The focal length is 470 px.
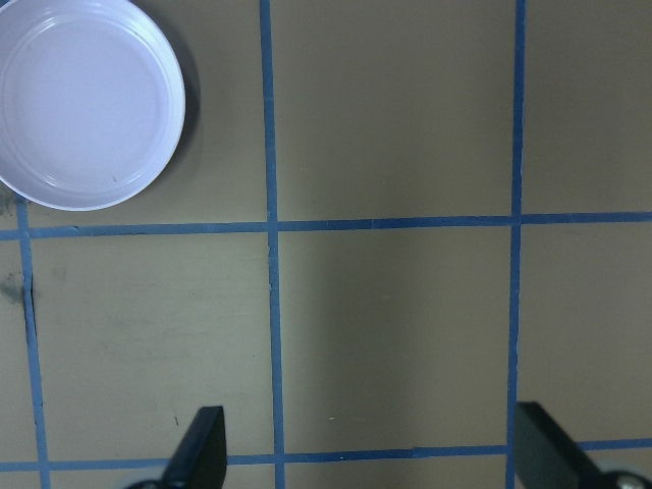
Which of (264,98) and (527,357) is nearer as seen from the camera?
(264,98)

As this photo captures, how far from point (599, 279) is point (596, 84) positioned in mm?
194

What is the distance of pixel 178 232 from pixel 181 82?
0.462 feet

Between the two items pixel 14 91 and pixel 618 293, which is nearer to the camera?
pixel 14 91

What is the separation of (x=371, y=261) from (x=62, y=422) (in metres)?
0.35

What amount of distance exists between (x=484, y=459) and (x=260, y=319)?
0.910ft

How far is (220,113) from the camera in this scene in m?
0.45

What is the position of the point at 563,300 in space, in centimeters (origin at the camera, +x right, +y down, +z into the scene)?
(23.6, 5.9, 47.8)

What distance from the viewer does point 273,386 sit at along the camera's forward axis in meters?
0.48

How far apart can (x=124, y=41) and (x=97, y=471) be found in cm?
42.9

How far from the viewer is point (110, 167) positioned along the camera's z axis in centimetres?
45.0

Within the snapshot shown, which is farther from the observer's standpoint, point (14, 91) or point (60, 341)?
point (60, 341)

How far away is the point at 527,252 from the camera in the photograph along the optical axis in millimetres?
472

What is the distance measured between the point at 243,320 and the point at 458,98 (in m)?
0.30

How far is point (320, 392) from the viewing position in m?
0.48

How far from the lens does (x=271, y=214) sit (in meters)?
0.46

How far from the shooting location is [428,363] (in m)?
0.48

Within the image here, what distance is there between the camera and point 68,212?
45.6 centimetres

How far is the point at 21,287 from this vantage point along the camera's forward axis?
0.46 metres

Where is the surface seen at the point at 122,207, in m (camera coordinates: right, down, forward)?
(-0.203, -0.033, 0.457)

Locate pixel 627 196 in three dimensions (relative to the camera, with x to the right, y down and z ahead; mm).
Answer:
(295, -45, 469)
